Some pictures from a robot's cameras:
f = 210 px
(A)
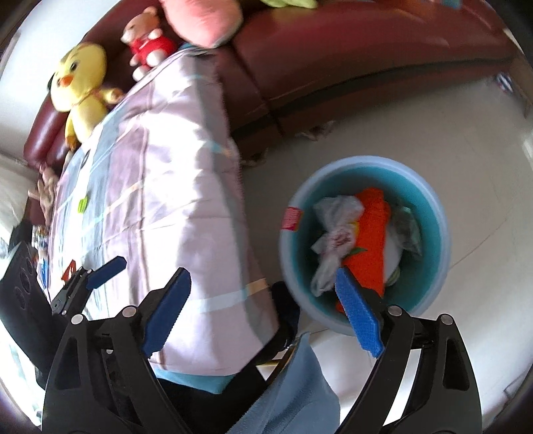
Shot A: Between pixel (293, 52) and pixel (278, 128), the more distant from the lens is pixel (278, 128).
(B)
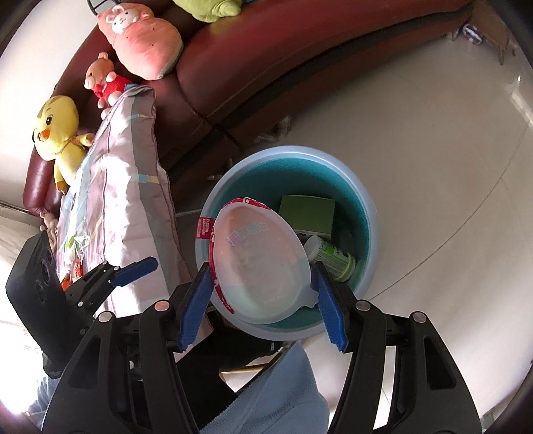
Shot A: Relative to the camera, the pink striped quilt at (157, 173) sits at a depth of 29.1 centimeters.
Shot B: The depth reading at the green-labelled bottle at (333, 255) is 30.7 centimeters.
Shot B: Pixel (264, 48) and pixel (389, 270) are 69.3 centimeters apart.
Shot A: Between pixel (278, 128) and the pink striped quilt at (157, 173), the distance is 43.1 centimeters.
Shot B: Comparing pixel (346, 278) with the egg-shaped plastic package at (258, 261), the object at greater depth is pixel (346, 278).
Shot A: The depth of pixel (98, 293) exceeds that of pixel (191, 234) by 6.3 centimeters.
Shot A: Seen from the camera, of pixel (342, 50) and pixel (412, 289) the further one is pixel (342, 50).
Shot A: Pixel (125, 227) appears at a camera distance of 29.2 centimeters.
